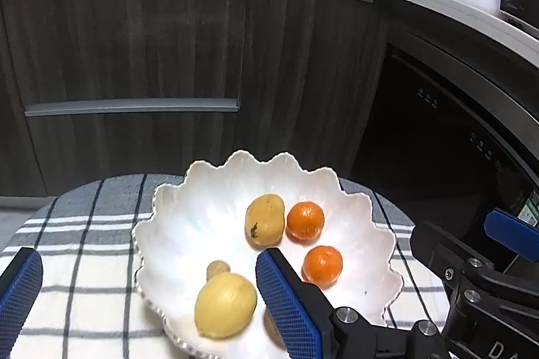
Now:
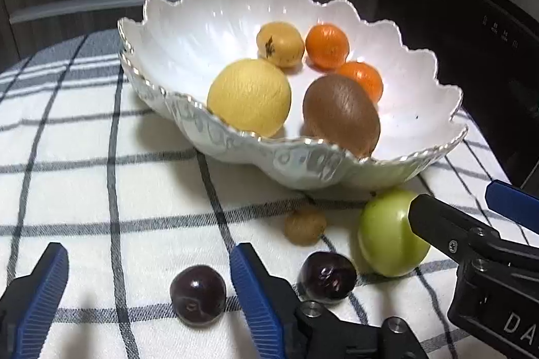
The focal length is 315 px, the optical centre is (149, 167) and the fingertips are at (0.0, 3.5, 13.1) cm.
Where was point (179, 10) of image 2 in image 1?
[184, 191]
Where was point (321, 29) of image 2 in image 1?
[301, 208]
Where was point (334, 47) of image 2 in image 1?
[309, 227]
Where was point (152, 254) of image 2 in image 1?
out of view
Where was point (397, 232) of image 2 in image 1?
out of view
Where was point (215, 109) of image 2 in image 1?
[198, 321]
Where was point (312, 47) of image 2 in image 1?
[291, 224]
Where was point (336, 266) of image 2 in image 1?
out of view
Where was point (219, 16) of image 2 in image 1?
[217, 190]
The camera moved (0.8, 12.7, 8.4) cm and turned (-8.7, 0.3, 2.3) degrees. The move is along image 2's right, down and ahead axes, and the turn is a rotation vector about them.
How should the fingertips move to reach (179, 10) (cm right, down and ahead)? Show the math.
Same point in image 1: (184, 191)
Lens distortion: too large to triangulate
Depth by eye ≈ 28.2 cm
Right of the camera ≈ 3.0 cm
Down from the camera ≈ -15.5 cm
From the fingertips = (right, down, depth) - fingertips = (3.0, -15.5, 28.2) - (0.0, 3.5, 13.1) = (3.0, -19.0, 15.1) cm
Is that point where the fingertips would close? no
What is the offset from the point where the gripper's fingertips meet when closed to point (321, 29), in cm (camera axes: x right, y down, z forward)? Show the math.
Same point in image 1: (301, 208)
Lens distortion: too large to triangulate
Depth by eye ≈ 25.3 cm
Right of the camera ≈ 16.9 cm
Down from the camera ≈ -13.6 cm
From the fingertips = (right, down, depth) - fingertips = (16.9, -13.6, 25.3) - (0.0, 3.5, 13.1) = (16.9, -17.1, 12.2) cm
Is that point where the fingertips would close? no
